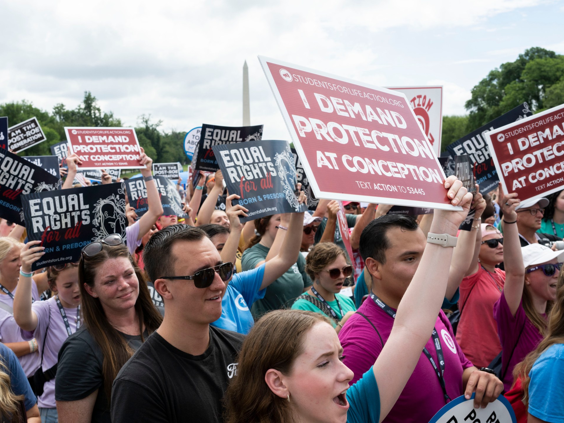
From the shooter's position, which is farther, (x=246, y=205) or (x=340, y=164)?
(x=246, y=205)

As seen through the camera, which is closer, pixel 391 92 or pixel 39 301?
pixel 391 92

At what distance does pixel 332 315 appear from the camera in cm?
489

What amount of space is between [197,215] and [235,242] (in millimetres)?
2683

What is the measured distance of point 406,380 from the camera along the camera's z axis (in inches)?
88.6

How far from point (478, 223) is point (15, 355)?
10.6 feet

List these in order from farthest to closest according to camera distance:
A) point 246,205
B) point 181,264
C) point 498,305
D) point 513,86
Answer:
point 513,86 → point 246,205 → point 498,305 → point 181,264

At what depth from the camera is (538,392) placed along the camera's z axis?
2.89 metres

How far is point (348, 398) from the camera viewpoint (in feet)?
7.37

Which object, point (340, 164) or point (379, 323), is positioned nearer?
point (340, 164)

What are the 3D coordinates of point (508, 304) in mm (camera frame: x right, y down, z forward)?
(1553, 637, 4000)

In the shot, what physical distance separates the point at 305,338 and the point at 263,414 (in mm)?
299

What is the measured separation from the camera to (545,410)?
2836mm

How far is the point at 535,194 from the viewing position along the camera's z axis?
4728mm

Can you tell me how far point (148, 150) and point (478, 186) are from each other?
63.5 metres

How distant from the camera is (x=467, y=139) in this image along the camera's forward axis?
20.7ft

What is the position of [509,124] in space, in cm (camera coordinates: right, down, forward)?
(191, -73, 490)

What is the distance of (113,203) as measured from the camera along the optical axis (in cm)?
493

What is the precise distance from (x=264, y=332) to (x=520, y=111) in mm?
5319

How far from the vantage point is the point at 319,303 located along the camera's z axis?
15.8 feet

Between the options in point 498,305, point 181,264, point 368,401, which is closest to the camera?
point 368,401

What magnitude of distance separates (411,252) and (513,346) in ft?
5.14

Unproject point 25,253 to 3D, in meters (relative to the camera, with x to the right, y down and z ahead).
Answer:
(-1.88, 0.31, 4.19)
